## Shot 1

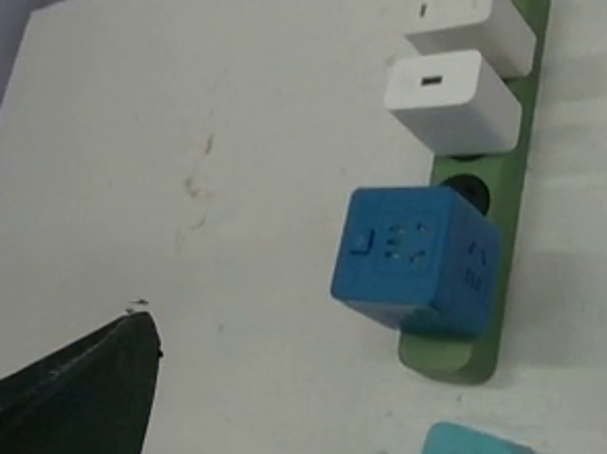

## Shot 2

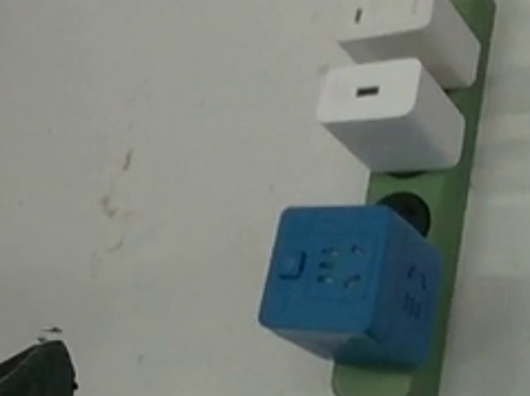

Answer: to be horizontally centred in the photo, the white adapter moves left.
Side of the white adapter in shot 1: right.
